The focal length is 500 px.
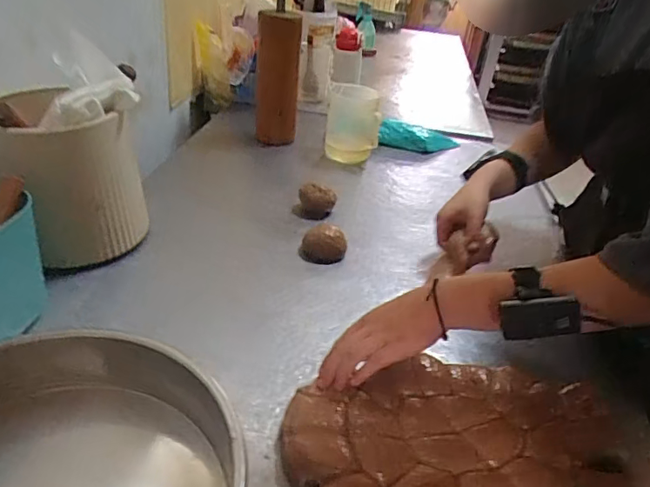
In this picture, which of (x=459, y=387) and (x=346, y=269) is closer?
(x=459, y=387)

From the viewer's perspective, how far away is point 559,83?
2.283 ft

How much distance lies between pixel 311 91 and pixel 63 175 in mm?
872

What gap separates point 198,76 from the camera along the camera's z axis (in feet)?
4.09

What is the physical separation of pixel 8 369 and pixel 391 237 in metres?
0.56

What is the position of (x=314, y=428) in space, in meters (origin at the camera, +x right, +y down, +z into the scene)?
(-0.010, 0.181, 0.491)

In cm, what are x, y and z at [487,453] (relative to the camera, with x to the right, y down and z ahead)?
(16.0, 20.7, 49.3)

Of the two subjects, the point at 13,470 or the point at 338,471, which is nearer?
the point at 338,471

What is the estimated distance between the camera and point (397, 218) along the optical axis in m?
0.89

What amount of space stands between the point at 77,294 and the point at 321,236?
34.6 centimetres

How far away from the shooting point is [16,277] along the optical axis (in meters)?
0.57

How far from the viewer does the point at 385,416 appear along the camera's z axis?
0.51m

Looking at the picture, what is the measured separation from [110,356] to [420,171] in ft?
2.47

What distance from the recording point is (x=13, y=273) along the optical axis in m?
0.56

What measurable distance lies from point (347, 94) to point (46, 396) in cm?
76.7

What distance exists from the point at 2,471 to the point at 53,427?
2.48 inches

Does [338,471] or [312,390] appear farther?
[312,390]

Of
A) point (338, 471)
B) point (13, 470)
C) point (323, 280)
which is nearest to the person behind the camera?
point (338, 471)

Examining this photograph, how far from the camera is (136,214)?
2.435 ft

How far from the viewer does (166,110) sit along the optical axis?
3.901 feet

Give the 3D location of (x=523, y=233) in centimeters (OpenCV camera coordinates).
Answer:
(33.5, -1.7, 84.6)

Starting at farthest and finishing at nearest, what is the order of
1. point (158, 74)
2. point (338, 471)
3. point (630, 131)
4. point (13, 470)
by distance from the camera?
point (158, 74) > point (630, 131) > point (13, 470) > point (338, 471)

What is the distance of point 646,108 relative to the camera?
58.2cm
